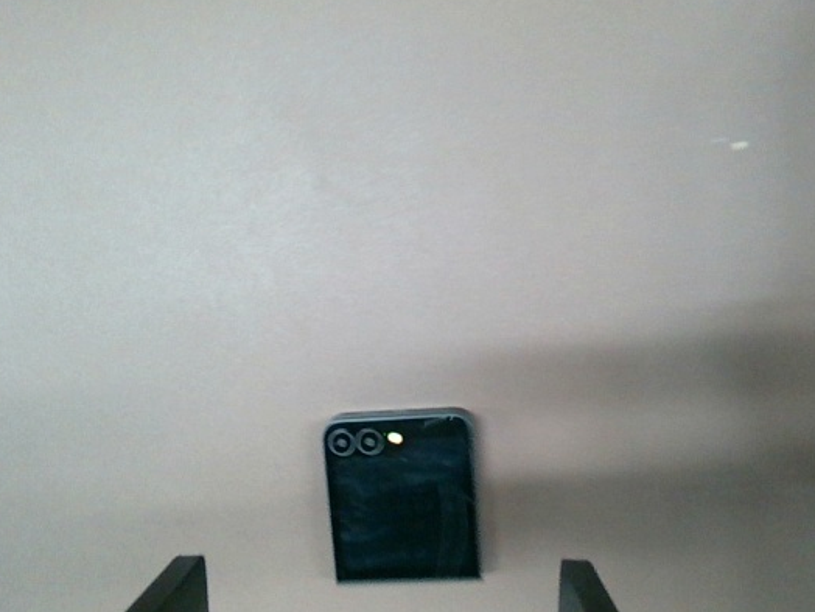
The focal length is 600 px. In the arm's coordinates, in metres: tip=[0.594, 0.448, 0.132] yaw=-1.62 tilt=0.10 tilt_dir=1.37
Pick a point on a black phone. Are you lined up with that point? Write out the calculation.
Black phone: at (402, 503)
Spot straight below the gripper: (428, 455)
Offset right in the image ≈ -0.013 m
Offset up in the image ≈ -0.024 m
Image right, in the arm's axes = (cos(yaw), sin(yaw)) = (cos(-1.62), sin(-1.62)) = (-0.049, -0.999)
Image up, in the arm's axes = (-sin(yaw), cos(yaw)) = (0.999, -0.049)
Move = offset right × image right + offset up × image up = -0.013 × (-0.049, -0.999) + (-0.024) × (0.999, -0.049) = (-0.023, 0.014) m
Target = tip + move = (0.594, 0.448) + (-0.023, 0.014) = (0.571, 0.462) m
Length of the move = √((-0.023)² + 0.014²) = 0.027 m
Lined up (within 0.02 m)? 0.027 ≥ 0.02, so no
